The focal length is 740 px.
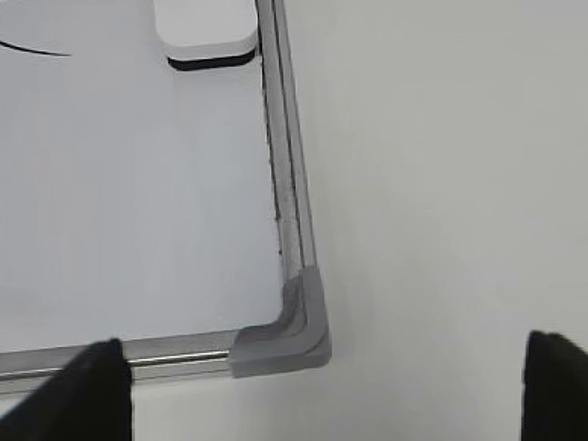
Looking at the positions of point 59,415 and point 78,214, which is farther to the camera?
point 78,214

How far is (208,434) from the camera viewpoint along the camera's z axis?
0.325 meters

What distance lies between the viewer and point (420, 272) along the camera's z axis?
0.372 m

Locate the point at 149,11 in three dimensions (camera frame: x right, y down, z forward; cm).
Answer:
(-9.3, -13.5, 49.0)

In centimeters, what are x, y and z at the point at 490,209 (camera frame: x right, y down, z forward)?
(10.5, -0.6, 39.4)

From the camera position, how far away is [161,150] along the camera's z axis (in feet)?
1.372

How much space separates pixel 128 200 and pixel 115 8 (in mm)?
160

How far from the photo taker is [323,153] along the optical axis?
42.0cm

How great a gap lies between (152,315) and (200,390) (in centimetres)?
4.4

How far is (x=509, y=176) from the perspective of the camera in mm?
407

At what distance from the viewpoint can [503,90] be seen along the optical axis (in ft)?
1.466

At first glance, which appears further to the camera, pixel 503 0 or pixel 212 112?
pixel 503 0

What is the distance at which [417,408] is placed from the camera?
329mm

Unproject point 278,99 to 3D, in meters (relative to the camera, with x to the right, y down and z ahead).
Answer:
(-0.009, -0.071, 0.435)

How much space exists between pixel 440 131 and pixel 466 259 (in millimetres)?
90

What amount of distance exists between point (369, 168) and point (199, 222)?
99 mm

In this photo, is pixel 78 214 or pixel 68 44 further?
pixel 68 44

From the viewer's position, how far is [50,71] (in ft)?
1.498

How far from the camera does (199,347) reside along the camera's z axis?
1.115ft

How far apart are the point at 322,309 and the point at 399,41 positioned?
0.210m

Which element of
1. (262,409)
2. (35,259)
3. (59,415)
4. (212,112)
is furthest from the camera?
(212,112)

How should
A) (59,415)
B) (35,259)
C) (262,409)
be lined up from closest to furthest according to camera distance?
1. (59,415)
2. (262,409)
3. (35,259)

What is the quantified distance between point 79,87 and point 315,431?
9.90 inches
